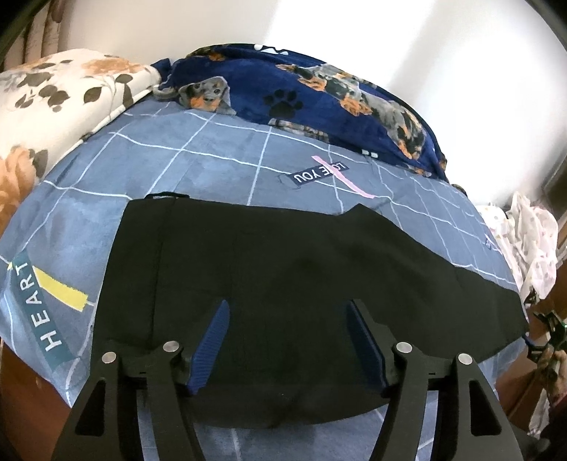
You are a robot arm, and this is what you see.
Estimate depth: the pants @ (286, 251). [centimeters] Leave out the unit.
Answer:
20.9
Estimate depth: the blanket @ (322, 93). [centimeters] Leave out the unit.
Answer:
42.2
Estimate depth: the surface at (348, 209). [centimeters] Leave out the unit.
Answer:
32.4
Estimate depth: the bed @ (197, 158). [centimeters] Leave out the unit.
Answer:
30.1
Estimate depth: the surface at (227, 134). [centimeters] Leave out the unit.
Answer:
37.2
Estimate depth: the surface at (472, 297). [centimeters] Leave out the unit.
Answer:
27.9
